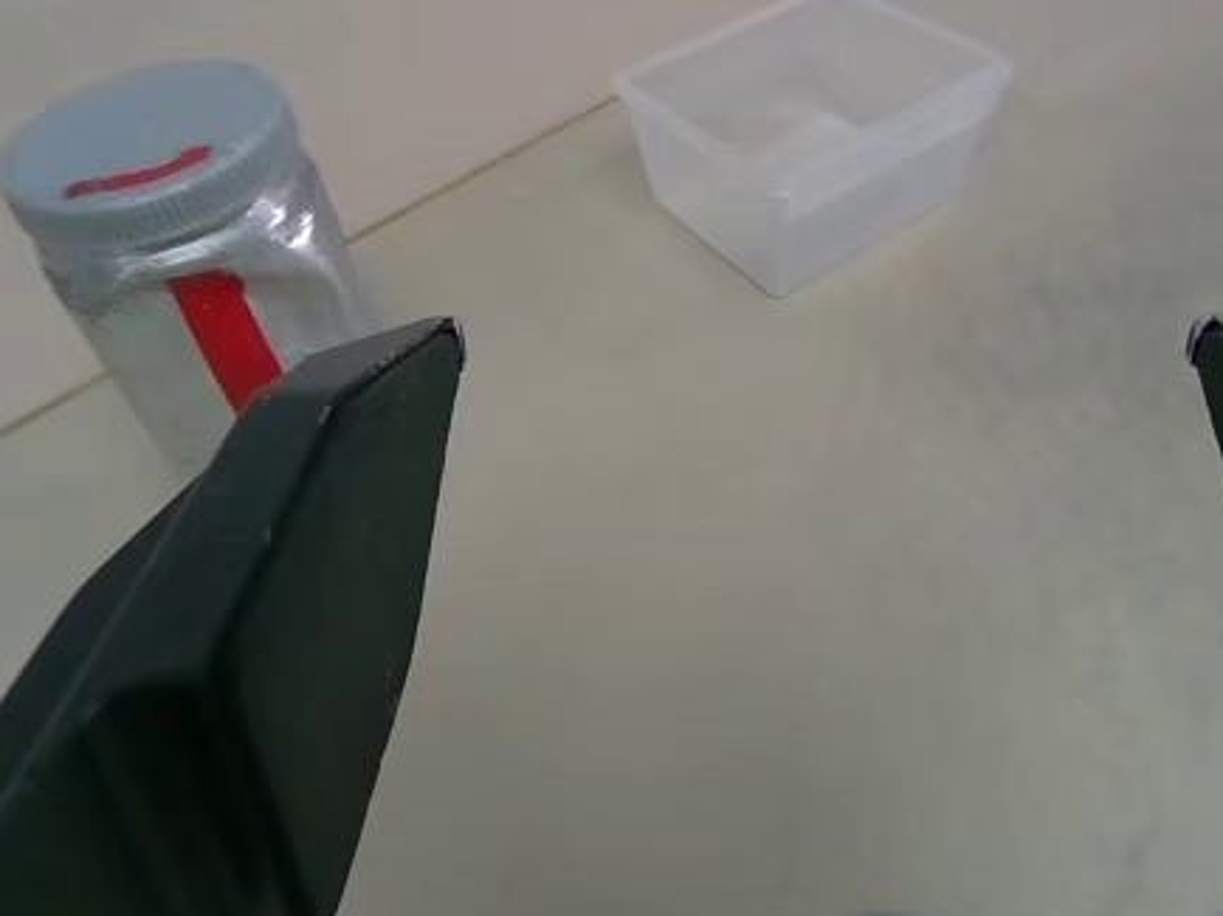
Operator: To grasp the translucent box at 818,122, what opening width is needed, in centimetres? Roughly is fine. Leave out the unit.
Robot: 10
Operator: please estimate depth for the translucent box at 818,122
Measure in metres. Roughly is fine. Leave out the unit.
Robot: 0.35
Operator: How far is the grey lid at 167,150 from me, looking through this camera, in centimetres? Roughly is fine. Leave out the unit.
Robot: 19
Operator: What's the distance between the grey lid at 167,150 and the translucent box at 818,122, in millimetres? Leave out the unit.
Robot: 206
